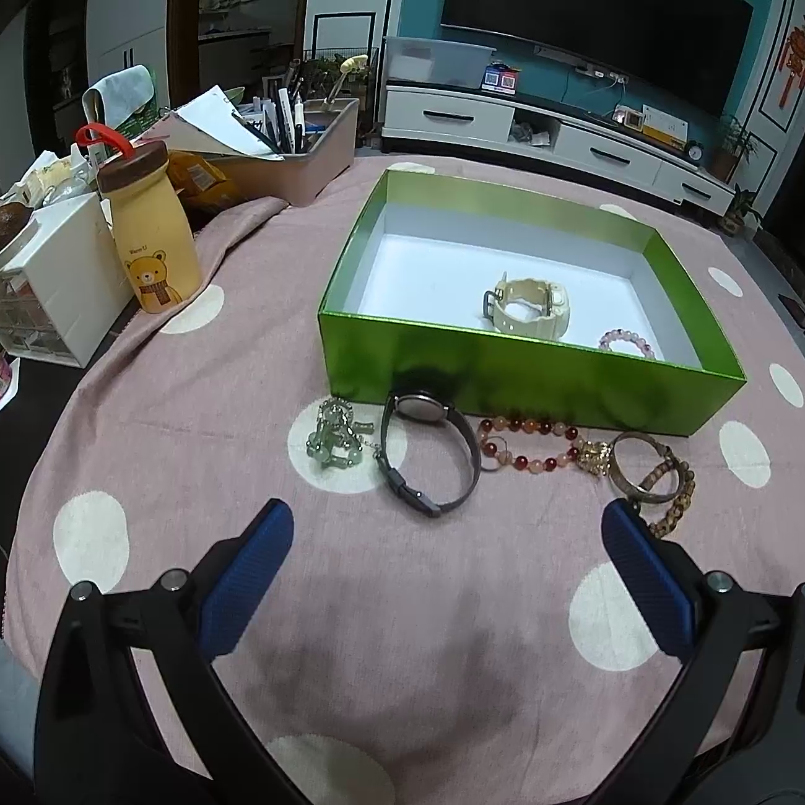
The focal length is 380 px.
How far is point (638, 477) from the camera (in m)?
0.233
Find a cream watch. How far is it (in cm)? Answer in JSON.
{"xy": [550, 297], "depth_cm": 27.0}
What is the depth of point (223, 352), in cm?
24.5
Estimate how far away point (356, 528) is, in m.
0.191
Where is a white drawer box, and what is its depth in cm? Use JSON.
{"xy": [430, 113], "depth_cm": 141.7}
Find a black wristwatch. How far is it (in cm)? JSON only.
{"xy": [416, 406], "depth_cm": 21.9}
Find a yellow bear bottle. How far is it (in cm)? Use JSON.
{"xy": [152, 230], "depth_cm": 20.9}
